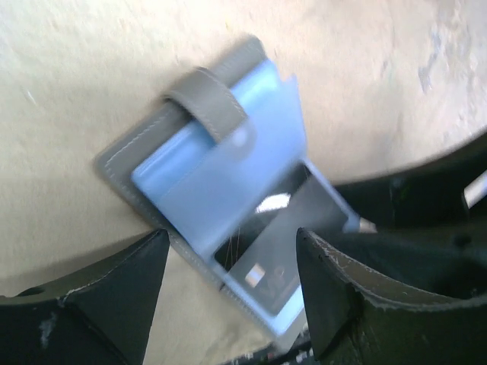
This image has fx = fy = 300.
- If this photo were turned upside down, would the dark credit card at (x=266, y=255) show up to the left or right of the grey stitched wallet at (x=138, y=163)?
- left
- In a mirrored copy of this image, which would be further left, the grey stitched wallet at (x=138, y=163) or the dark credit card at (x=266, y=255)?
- the dark credit card
